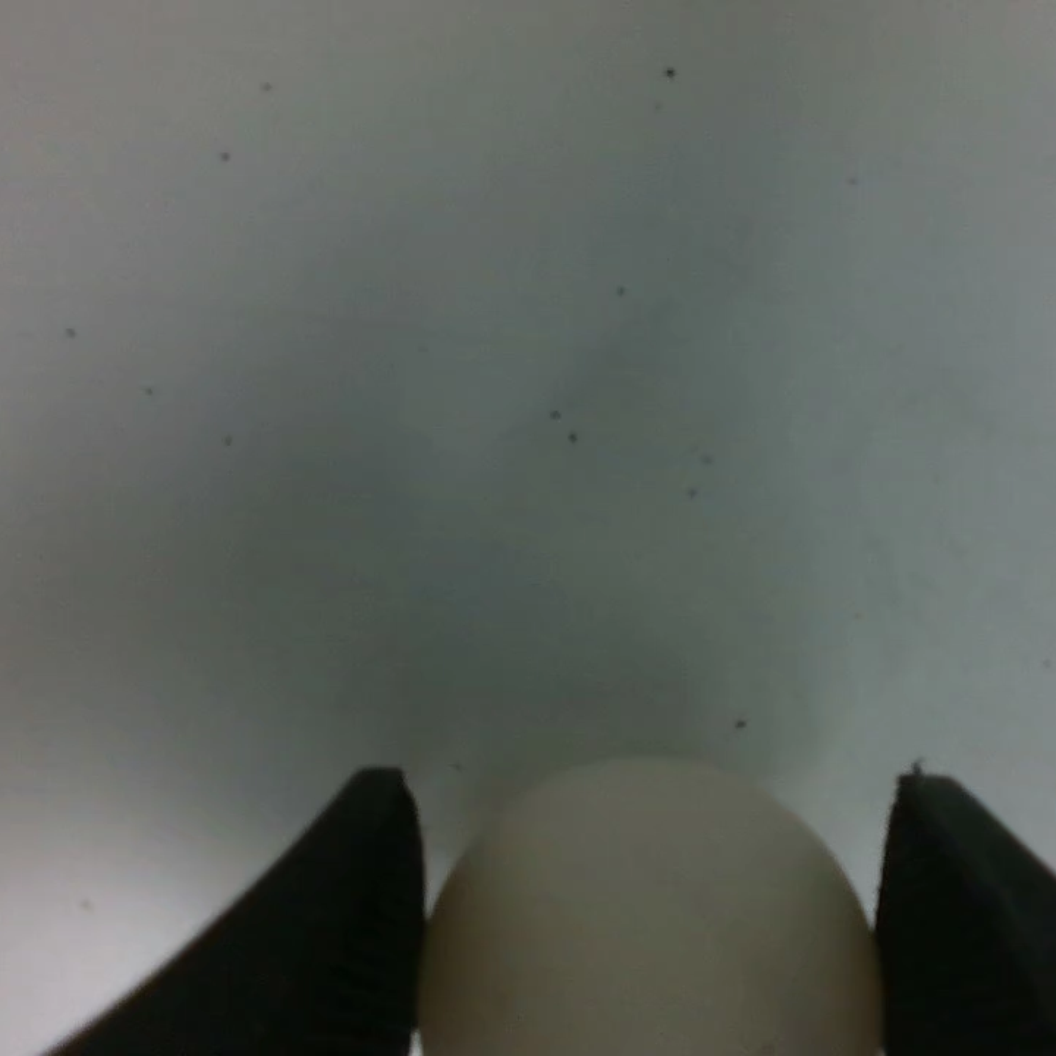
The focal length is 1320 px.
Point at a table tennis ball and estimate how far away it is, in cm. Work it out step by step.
Location: (650, 929)
Endpoints: (436, 907), (858, 907)
Span in the image = 858 - 436 = 422 px
Physical span ~ 3.6 cm
Distance from the camera = focal length * physical span / span in the image = 1320 * 3.6 / 422 = 11.3 cm
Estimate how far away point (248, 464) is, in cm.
12.6
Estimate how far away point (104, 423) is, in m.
0.124
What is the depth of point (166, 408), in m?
0.124
